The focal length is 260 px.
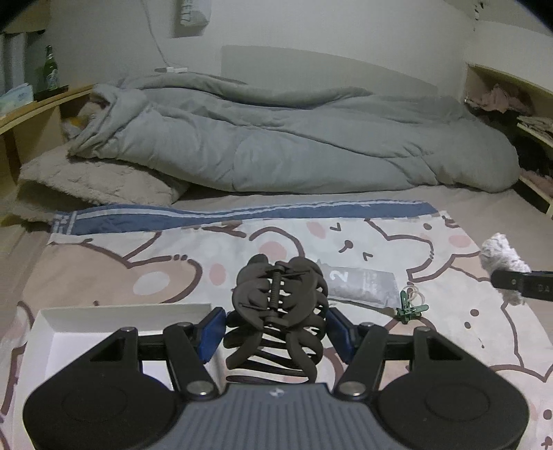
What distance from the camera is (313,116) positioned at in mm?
728

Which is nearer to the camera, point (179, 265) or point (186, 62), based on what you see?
point (179, 265)

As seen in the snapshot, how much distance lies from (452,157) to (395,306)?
2.452ft

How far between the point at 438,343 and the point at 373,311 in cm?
31.5

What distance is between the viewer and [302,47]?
855 millimetres

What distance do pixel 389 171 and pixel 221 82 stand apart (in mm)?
613

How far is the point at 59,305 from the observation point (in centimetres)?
30.7

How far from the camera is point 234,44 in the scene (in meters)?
0.800

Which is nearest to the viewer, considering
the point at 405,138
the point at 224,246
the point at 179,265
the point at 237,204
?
the point at 179,265

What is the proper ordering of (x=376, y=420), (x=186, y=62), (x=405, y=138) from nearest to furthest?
(x=376, y=420), (x=405, y=138), (x=186, y=62)

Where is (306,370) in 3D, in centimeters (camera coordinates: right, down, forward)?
(1.5, 6.0, 12.1)

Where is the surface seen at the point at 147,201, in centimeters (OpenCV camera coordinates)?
(-28.2, -11.0, 50.6)

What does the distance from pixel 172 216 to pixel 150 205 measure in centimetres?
5.8

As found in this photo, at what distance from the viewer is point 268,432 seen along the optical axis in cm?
4.6

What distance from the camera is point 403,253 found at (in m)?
0.485

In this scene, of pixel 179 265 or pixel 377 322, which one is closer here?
pixel 377 322

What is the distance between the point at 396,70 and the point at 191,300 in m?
1.373

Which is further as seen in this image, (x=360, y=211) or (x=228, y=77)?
(x=228, y=77)

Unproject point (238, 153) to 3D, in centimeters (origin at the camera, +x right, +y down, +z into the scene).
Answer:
(-9.4, -24.5, 60.3)

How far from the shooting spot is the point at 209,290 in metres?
0.393

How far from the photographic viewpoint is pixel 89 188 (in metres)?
0.432

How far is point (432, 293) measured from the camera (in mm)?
410

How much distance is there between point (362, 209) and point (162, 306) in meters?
0.476
